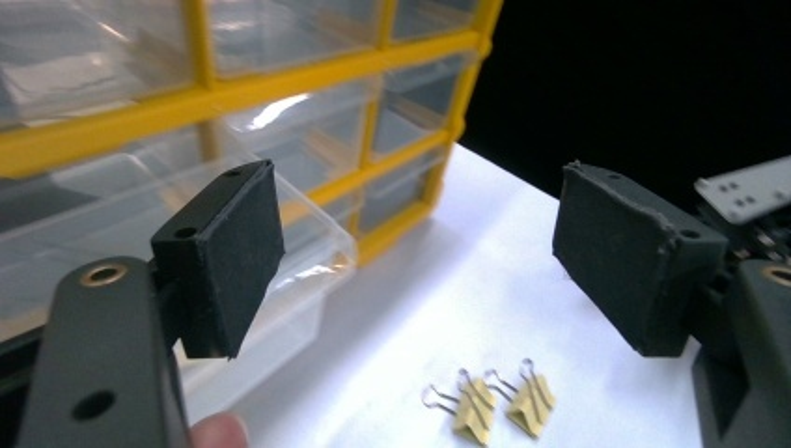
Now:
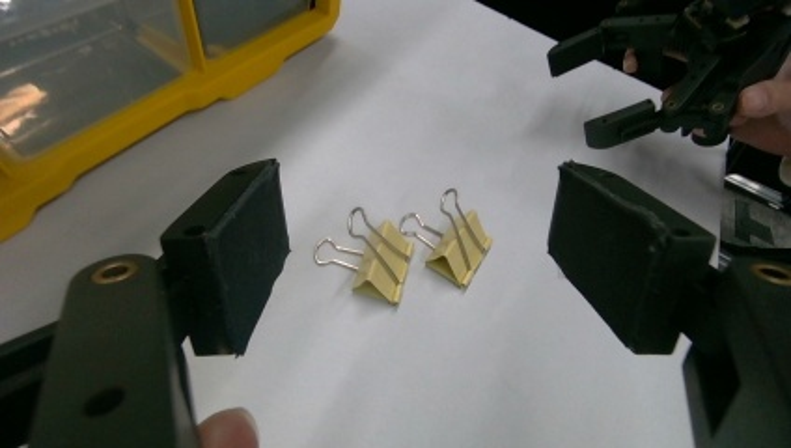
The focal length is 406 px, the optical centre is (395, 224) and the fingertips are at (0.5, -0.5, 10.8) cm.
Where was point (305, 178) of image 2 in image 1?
[413, 334]
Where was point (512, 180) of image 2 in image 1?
[570, 346]
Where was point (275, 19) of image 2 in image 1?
[397, 210]
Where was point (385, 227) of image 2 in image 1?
[478, 383]
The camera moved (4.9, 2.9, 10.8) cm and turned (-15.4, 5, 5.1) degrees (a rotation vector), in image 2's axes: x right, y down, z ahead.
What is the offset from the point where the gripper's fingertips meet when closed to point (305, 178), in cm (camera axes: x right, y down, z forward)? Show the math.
Same point in image 1: (413, 334)
Lens distortion: small
Without the rotation = (413, 334) rotated by (15.4, -5, -5.1) degrees = (382, 222)
Parallax in x = 382 - 305 = 77 px
Pixels from centre = 382 - 395 = -13 px
Depth = (focal length * move right - pixels from centre * move ahead) / parallax = (406 * 4.9 - (-13) * 10.8) / 77 = (1989.4 - (-140.4)) / 77 = 2129.8 / 77 = 27.7 cm
Right of the camera = (x - centre x) * depth / focal length = (305 - 395) * 27.7 / 406 = -6.1 cm
Down from the camera = (y - centre y) * depth / focal length = (178 - 224) * 27.7 / 406 = -3.1 cm
Offset = (right, down, depth) - fingertips = (-6.1, -3.1, 27.7) - (0.5, -0.5, 10.8) = (-6.6, -2.6, 16.9) cm
Would closing now pinch that exact spot? no
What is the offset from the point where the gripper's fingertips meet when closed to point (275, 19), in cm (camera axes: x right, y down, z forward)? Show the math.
Same point in image 1: (397, 210)
Lens distortion: small
Without the rotation = (397, 210) rotated by (15.4, -5, -5.1) degrees = (354, 98)
Parallax in x = 354 - 275 = 79 px
Pixels from centre = 354 - 395 = -41 px
Depth = (focal length * move right - pixels from centre * move ahead) / parallax = (406 * 4.9 - (-41) * 10.8) / 79 = (1989.4 - (-442.8)) / 79 = 2432.2 / 79 = 30.8 cm
Right of the camera = (x - centre x) * depth / focal length = (275 - 395) * 30.8 / 406 = -9.1 cm
Down from the camera = (y - centre y) * depth / focal length = (19 - 224) * 30.8 / 406 = -15.6 cm
Offset = (right, down, depth) - fingertips = (-9.1, -15.6, 30.8) - (0.5, -0.5, 10.8) = (-9.6, -15.1, 20.0) cm
Would closing now pinch that exact spot? no
